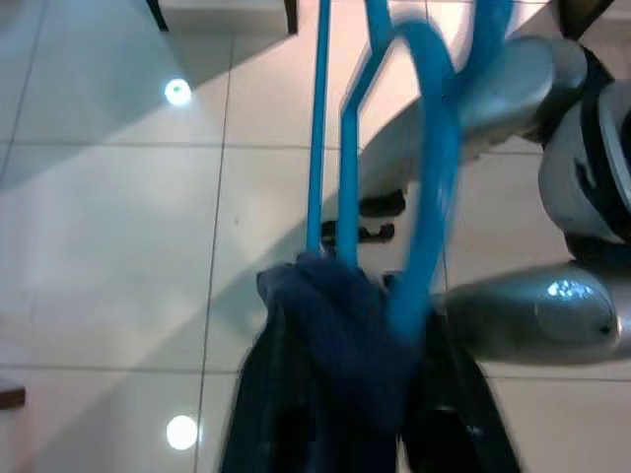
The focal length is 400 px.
Depth reading at the spot at pixel column 217, row 339?
A. 61.7 inches
B. 32.0 inches

B.

Depth reading at the spot at pixel column 202, row 366?
A. 14.1 inches
B. 9.4 inches
C. 21.2 inches
D. 31.8 inches

D.

Depth reading at the spot at pixel column 156, row 271?
A. 10.7 inches
B. 18.9 inches
C. 33.2 inches

C.

Depth reading at the spot at pixel column 172, row 145?
A. 16.2 inches
B. 35.4 inches

B.

Depth reading at the spot at pixel column 87, row 286?
A. 18.4 inches
B. 10.2 inches
C. 60.1 inches
D. 33.2 inches

D.

